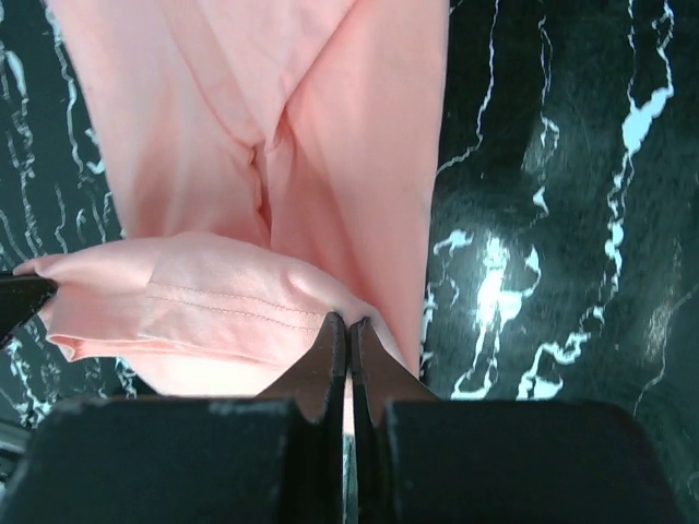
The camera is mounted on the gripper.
- Estimate the distance that separates the point at 50,282 and the point at 99,117. In centimetres, please. Answer in JSON.
- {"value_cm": 11.2}
- Can you tell how far the point at 644,395 is from the camera, in centimetres? Answer in JSON.
- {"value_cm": 24.0}
- Which of the two, the point at 99,117 or the point at 50,282, is further from the camera? Answer in JSON.
- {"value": "point at 99,117"}
